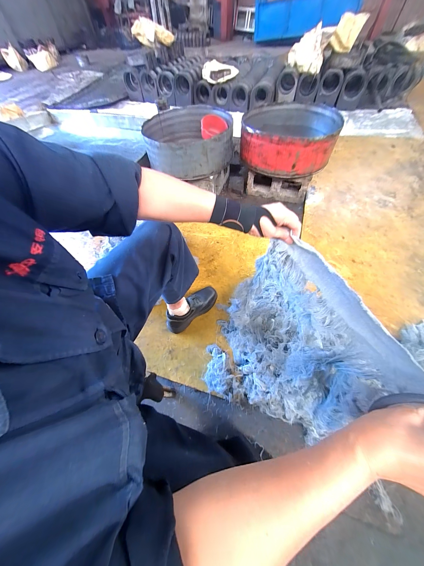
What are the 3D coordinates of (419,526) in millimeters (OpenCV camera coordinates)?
(573, 673, 543)

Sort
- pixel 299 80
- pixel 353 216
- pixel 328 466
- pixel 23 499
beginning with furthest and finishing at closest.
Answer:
1. pixel 299 80
2. pixel 353 216
3. pixel 328 466
4. pixel 23 499

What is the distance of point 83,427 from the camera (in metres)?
0.168

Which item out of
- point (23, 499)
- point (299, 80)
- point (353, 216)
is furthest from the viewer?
point (299, 80)

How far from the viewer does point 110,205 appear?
28.0 cm

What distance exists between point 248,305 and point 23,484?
0.528m

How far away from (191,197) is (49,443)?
1.138 feet

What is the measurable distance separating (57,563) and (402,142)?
2572 millimetres

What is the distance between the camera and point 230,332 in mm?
798

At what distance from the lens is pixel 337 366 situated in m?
0.389

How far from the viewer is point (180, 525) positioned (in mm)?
188

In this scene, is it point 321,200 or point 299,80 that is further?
point 299,80

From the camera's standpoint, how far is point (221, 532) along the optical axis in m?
0.180

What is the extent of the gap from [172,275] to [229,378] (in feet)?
1.390

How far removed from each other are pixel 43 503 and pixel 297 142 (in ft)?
4.345

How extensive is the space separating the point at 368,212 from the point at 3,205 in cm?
155.4

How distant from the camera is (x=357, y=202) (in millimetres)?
1247

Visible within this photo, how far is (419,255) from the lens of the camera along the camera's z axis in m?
1.016

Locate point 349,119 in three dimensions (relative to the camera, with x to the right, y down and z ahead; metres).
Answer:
(1.286, -1.529, 1.834)

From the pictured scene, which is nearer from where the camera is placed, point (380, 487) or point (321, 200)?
point (380, 487)

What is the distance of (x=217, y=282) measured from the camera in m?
1.005

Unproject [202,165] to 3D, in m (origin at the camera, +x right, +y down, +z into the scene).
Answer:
(-0.055, -0.701, 1.169)

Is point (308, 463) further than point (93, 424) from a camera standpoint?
Yes
